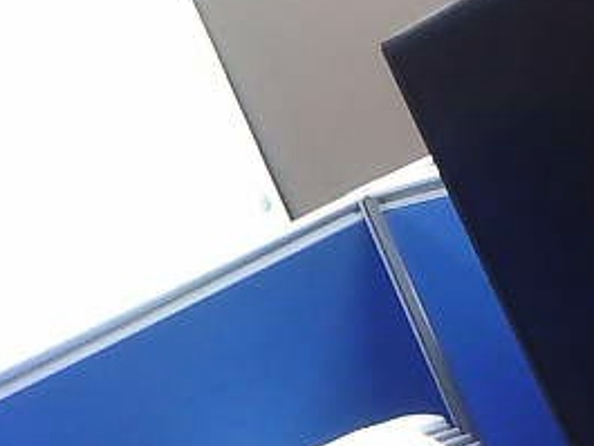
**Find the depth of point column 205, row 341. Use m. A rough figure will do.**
About 0.83 meters

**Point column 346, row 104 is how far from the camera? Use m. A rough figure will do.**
About 2.01 meters

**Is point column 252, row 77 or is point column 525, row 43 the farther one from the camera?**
Point column 252, row 77

